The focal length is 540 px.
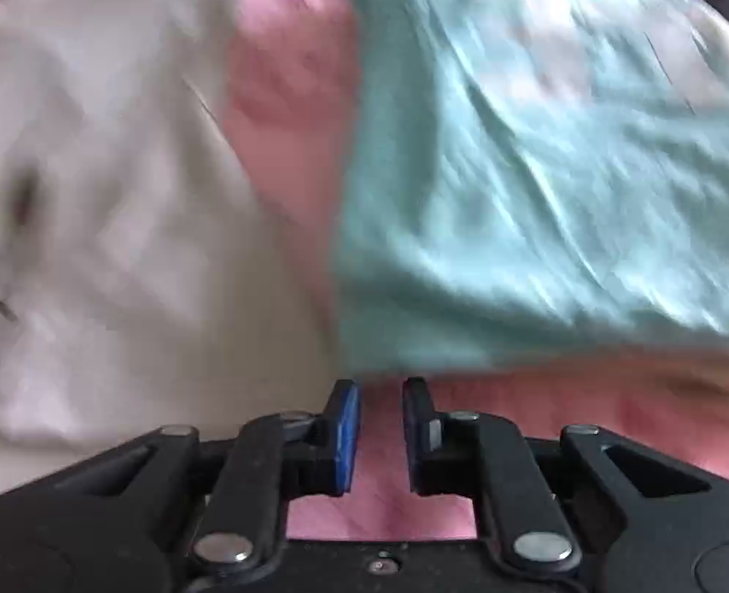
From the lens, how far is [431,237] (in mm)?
159

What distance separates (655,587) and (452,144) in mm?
150

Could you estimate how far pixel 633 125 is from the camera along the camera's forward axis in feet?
0.561

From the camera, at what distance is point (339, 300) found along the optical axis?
0.171m

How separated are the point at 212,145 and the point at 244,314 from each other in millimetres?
91

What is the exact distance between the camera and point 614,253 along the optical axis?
0.151 m

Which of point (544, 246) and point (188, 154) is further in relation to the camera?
point (188, 154)

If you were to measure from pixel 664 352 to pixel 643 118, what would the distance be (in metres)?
0.087

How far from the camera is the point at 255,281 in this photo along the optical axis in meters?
0.190

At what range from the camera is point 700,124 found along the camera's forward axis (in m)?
0.165

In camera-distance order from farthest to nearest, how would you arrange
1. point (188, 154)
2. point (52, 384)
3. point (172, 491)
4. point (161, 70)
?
point (161, 70) → point (188, 154) → point (52, 384) → point (172, 491)

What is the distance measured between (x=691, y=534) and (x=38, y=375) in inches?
8.39

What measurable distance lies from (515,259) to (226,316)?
0.098 m

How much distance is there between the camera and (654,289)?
0.140 meters

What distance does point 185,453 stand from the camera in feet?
0.269

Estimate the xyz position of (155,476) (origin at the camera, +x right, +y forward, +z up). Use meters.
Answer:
(-0.031, 0.074, -0.027)

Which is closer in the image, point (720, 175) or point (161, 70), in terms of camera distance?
point (720, 175)

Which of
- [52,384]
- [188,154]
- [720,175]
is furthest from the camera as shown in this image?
[188,154]

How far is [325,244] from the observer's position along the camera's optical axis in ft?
0.656

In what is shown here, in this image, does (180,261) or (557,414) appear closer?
(557,414)

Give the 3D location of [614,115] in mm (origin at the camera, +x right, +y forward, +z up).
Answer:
(91, 175, 65)

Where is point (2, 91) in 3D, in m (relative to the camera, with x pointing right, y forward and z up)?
(-0.261, 0.305, 0.141)
